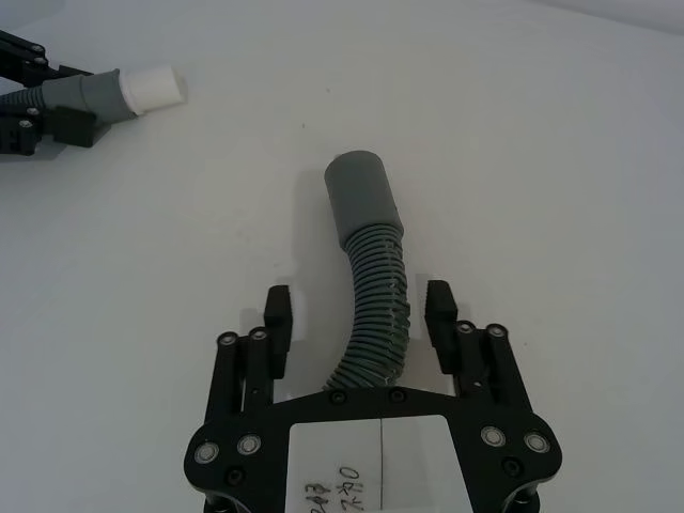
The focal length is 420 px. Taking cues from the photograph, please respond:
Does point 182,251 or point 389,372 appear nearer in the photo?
point 389,372

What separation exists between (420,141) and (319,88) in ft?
0.205

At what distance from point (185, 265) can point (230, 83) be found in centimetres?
10.5

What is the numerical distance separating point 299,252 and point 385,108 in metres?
0.089

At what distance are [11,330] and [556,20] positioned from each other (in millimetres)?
313

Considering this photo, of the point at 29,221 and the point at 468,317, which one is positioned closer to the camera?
the point at 468,317

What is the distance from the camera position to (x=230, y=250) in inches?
7.40

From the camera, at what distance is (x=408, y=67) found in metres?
0.224

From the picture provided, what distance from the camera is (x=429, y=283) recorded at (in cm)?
16.6

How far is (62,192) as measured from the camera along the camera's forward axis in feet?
0.667

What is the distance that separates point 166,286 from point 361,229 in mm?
90

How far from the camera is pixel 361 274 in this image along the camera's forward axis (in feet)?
0.535

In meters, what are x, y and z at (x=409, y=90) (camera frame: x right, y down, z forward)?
(0.034, -0.086, 0.218)

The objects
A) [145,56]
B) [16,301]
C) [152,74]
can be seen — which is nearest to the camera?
[16,301]

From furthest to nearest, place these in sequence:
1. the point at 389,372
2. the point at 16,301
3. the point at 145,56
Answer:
the point at 145,56
the point at 16,301
the point at 389,372

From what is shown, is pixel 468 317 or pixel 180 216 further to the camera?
pixel 180 216

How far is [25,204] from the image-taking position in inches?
7.95

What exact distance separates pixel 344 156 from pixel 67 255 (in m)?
0.134

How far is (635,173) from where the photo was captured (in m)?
0.192

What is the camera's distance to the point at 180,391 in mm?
164

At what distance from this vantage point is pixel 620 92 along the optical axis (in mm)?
211

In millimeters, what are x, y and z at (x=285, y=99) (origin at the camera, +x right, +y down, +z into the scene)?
(-30, -82, 219)

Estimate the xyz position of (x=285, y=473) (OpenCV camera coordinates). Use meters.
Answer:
(-0.014, 0.051, 0.097)
